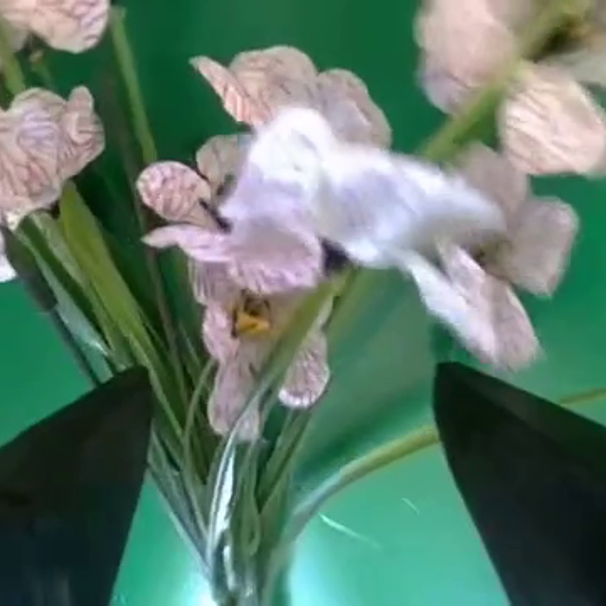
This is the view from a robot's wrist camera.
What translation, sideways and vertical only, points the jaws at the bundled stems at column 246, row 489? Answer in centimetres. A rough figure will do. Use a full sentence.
For a straight-on approach to the bundled stems at column 246, row 489, shift the end effector 1 cm to the left and 3 cm down.
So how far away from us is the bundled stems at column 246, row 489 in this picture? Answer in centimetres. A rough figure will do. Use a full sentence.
The bundled stems at column 246, row 489 are at a depth of 12 cm.
